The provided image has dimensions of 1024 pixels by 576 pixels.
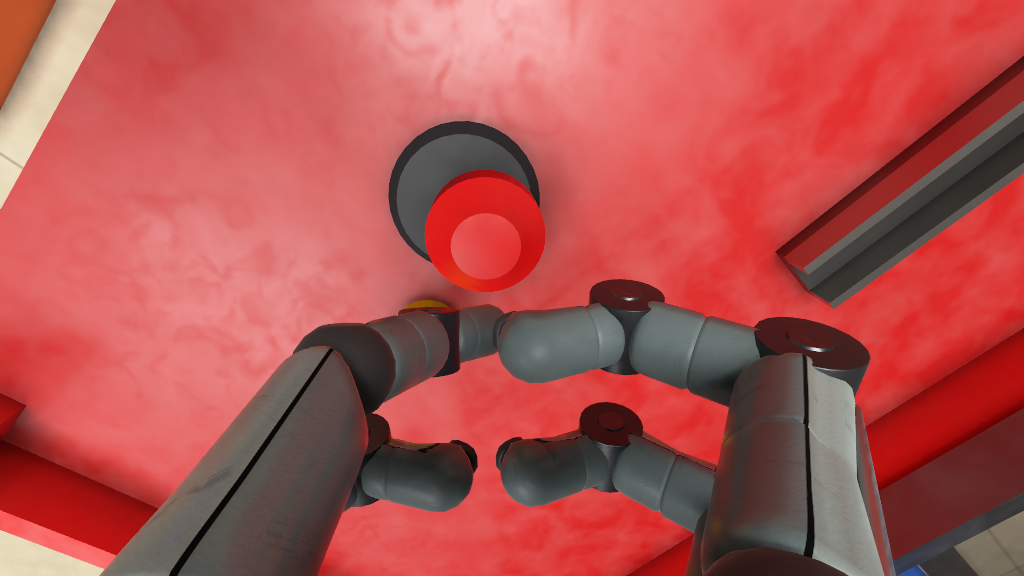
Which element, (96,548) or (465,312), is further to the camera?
(96,548)

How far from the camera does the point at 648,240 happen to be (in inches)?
13.65

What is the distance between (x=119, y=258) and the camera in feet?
1.064

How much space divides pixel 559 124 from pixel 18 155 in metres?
1.426

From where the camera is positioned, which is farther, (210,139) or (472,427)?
(472,427)

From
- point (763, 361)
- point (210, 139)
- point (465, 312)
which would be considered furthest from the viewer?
point (210, 139)

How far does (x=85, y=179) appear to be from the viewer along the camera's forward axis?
0.299 metres

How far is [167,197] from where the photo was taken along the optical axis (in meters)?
0.308

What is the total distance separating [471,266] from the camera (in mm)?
274

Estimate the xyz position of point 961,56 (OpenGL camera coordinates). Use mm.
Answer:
(315, 162, -302)

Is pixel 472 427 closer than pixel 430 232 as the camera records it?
No

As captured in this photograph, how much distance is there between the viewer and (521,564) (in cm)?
51.7

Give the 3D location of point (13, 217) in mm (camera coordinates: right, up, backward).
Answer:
(-354, 50, -307)

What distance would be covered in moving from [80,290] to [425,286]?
263 millimetres

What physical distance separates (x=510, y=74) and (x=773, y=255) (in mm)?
258

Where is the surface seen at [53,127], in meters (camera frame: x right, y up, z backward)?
(-0.302, 0.106, -0.284)

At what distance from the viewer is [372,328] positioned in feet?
0.278

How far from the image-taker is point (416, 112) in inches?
11.60

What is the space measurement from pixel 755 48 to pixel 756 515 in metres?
0.337

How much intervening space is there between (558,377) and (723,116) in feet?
0.979

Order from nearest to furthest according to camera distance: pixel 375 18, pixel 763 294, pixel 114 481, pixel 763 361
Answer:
pixel 763 361, pixel 375 18, pixel 763 294, pixel 114 481

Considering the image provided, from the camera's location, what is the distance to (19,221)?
0.308m

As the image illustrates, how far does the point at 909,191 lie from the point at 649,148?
0.606 ft
